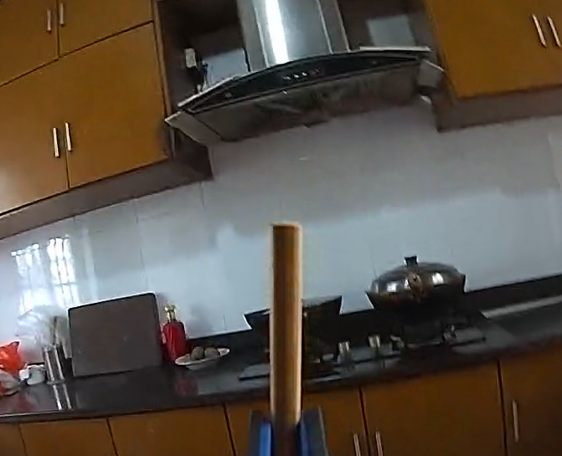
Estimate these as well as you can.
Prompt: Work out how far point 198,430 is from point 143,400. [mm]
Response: 196 mm

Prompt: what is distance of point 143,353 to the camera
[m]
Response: 1.920 m

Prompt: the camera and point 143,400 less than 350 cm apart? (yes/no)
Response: Yes

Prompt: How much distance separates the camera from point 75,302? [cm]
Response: 208.8 cm

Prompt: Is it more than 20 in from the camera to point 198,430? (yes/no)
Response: Yes

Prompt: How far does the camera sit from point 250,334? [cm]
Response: 190.3 cm

